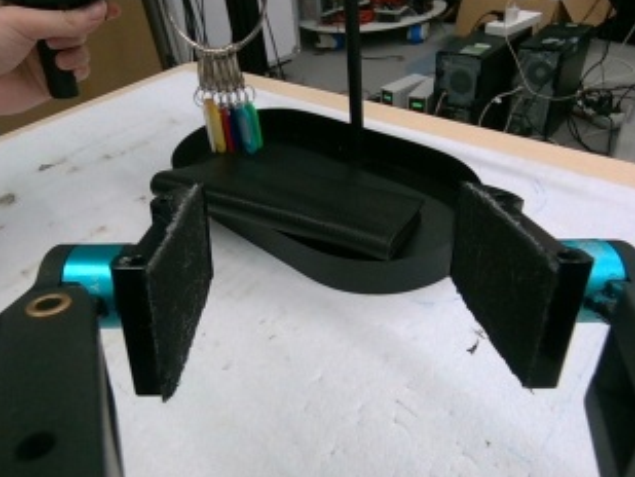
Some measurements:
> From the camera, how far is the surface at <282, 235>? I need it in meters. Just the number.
0.306
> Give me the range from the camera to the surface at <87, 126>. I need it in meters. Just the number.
0.576
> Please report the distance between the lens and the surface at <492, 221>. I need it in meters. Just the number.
0.096
